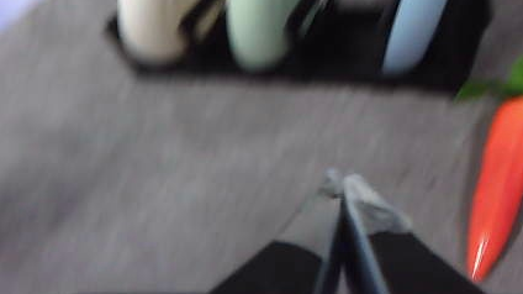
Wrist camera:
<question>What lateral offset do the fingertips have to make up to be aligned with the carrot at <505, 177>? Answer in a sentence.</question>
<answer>Seen from the wrist camera, the carrot at <505, 177> is offset from the fingertips by 4.4 inches right.</answer>
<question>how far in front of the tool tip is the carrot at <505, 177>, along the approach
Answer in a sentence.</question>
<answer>Counting only the direction the gripper points, the carrot at <505, 177> is ahead of the jaw tips by 8.6 inches.</answer>
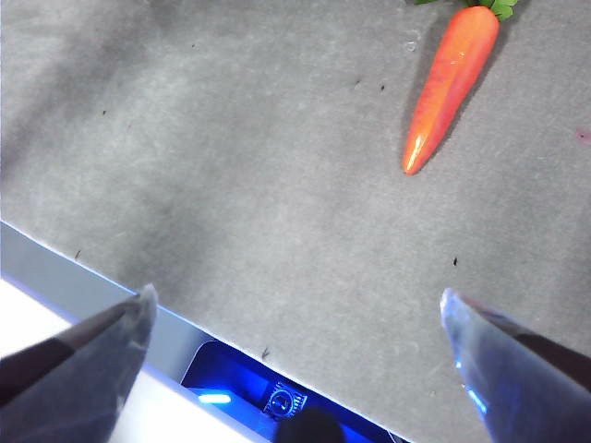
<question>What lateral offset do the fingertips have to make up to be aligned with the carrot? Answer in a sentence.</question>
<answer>Seen from the wrist camera, the carrot is offset from the fingertips by 4.5 inches right.</answer>
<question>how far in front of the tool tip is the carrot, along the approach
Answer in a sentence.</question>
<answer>Counting only the direction the gripper points, the carrot is ahead of the jaw tips by 8.8 inches.</answer>
